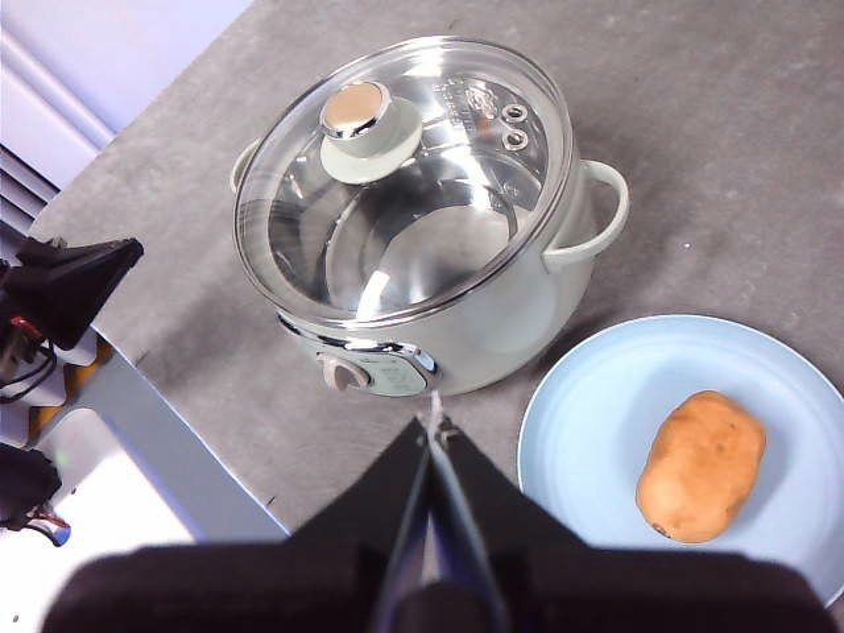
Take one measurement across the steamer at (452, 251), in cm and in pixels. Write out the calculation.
True span ≈ 25.5 cm
Opposite edges: (327, 78), (530, 359)
Span in pixels = √((530 - 327)² + (359 - 78)²) = 347 px
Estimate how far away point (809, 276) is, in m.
0.415
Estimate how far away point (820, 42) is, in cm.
49.9
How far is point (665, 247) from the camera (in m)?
0.460
